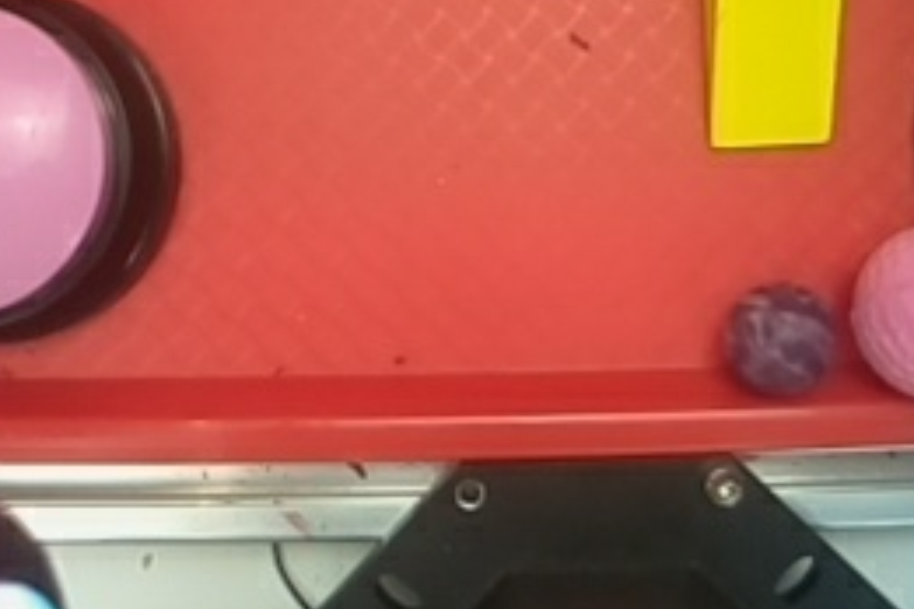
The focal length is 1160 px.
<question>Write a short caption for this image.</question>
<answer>Colourful objects on a red tray</answer>
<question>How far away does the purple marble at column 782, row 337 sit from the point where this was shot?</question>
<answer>10.3 inches</answer>
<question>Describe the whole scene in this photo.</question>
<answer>A red tray with a faint crosshatch texture holds a pink dome with a black rim on the left, a yellow block at the upper right, and a purple marbled ball beside a pink ball at the lower right. Below the tray's edge are metal rails and a black bracket-like part with screws.</answer>
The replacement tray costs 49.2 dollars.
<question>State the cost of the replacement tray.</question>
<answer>The replacement tray costs 49.2 dollars.</answer>
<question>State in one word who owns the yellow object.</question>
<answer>Unknown</answer>
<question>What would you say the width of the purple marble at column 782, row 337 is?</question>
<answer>1.0 inches</answer>
